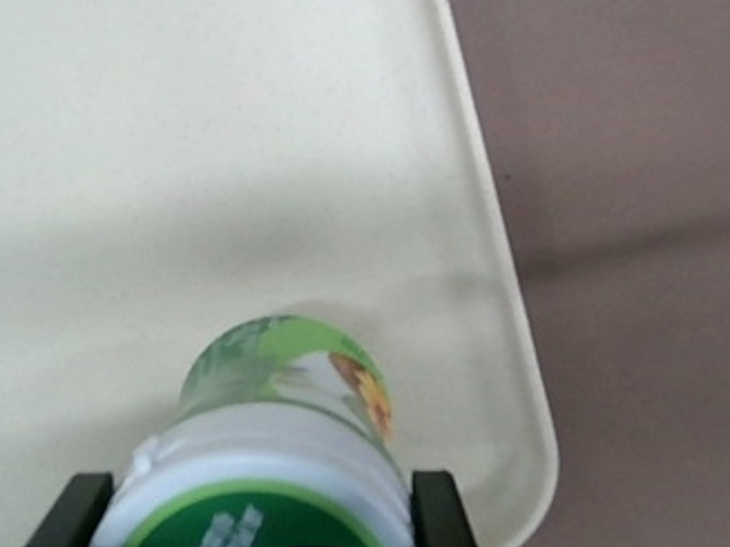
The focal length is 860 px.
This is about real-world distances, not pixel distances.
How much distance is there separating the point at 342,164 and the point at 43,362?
108 mm

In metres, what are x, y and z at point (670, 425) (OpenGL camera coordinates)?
(0.089, -0.044, -0.258)

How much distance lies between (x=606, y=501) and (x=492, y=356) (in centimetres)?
5.8

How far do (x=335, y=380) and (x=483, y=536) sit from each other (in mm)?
101

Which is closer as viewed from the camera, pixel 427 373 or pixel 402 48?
pixel 402 48

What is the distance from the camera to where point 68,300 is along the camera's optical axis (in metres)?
0.251

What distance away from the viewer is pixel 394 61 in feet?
0.763

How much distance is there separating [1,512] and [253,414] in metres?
0.165

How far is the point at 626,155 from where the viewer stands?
0.240 meters

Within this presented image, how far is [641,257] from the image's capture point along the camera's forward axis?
0.809ft

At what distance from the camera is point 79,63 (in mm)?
234

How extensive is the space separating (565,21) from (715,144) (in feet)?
0.175

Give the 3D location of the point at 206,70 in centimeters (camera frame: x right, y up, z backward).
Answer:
(-4.4, 5.7, -23.4)

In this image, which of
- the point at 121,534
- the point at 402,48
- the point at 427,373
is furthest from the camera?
the point at 427,373

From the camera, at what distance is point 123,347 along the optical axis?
0.834 ft

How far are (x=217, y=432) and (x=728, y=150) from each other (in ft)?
0.556

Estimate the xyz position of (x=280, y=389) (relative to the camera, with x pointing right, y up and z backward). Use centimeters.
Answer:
(-1.6, -2.1, -15.9)

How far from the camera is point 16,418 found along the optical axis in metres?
0.260

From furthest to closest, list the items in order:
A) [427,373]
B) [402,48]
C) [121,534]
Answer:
[427,373], [402,48], [121,534]

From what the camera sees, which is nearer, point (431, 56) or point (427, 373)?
point (431, 56)

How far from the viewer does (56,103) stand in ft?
0.777

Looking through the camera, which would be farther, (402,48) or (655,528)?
(655,528)

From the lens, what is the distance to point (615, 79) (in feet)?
0.770
